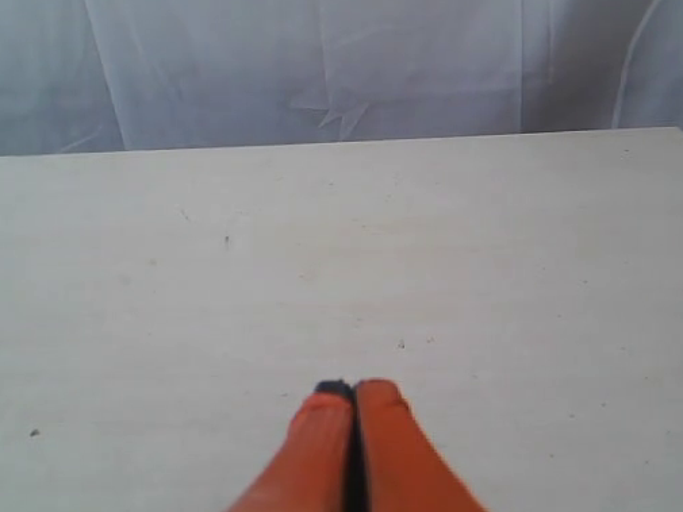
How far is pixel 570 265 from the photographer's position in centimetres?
47.8

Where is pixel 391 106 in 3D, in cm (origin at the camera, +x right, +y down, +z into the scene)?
(5.8, -17.3, 76.4)

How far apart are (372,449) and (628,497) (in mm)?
274

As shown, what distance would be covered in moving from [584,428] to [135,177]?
1.502 feet

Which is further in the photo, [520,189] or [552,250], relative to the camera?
[520,189]

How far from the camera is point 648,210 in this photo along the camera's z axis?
538mm

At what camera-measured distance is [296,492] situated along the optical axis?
0.080 metres

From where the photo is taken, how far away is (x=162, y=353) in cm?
42.0

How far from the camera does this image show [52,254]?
52.4 cm

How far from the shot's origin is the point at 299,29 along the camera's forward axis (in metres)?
0.720

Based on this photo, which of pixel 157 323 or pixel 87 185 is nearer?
pixel 157 323

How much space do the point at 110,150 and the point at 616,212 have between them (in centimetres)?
57.8

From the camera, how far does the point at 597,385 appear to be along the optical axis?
37.7 cm

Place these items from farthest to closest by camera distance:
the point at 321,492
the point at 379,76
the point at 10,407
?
the point at 379,76, the point at 10,407, the point at 321,492

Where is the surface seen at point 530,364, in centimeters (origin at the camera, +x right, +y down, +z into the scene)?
(11.3, 6.4, 39.4)

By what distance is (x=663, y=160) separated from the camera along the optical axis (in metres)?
0.612

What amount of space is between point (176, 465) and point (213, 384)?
0.059 meters

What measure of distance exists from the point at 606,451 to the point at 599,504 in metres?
0.033

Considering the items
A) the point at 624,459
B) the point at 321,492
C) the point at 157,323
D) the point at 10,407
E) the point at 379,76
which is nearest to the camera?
the point at 321,492

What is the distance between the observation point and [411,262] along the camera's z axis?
49.1cm

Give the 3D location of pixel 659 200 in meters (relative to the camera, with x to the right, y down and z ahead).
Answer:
(0.264, -0.046, 0.550)

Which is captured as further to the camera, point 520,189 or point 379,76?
point 379,76

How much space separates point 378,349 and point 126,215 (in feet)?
0.906
